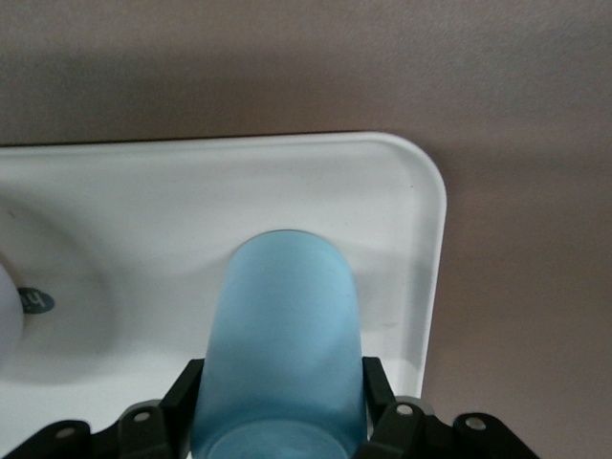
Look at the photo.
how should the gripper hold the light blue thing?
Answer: gently, by its sides, without squeezing hard
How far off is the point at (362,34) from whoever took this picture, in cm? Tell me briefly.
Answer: Depth: 14.3 centimeters.
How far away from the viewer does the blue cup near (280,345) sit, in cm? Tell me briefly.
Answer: Around 12.3 centimeters.
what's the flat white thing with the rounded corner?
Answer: it looks like a white plastic tray.
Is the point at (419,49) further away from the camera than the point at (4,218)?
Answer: no
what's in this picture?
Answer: a black gripper is around a light blue cup over a white tray with rounded corners, with part of a round white object at the left edge, all on a brownish surface.
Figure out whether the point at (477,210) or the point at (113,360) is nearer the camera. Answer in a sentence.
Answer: It looks like the point at (477,210) is nearer.
